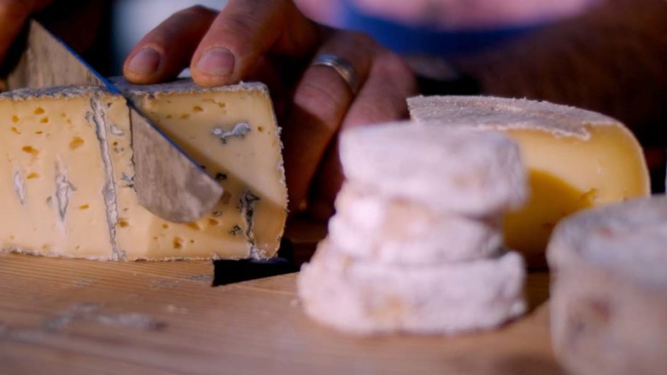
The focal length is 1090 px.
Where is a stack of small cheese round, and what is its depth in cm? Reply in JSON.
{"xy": [419, 233], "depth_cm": 34.4}
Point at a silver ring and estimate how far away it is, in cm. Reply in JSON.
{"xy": [339, 69], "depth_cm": 53.8}
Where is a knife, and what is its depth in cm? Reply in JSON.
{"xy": [149, 143], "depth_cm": 43.3}
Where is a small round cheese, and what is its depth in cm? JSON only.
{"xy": [410, 294], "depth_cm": 34.7}
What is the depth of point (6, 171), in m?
0.465
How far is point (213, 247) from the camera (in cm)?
45.5
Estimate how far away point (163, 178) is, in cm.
42.4
